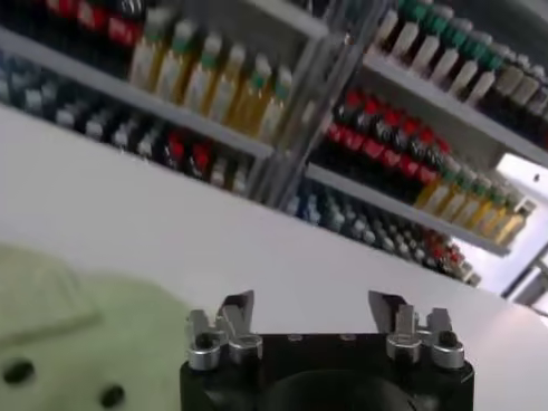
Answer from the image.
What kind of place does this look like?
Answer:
It looks like a shop or storage area with drinks lined up on shelves behind a white surface.
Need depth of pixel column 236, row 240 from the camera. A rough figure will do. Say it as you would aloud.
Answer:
Nineteen inches.
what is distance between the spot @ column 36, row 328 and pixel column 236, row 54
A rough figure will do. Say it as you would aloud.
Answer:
Thirty-four inches.
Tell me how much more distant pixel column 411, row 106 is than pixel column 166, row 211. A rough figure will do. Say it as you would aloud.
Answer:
Thirty-six inches.
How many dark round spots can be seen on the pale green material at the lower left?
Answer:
Two
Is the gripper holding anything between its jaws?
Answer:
No, nothing visible
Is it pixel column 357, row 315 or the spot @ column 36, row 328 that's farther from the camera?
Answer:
Pixel column 357, row 315.
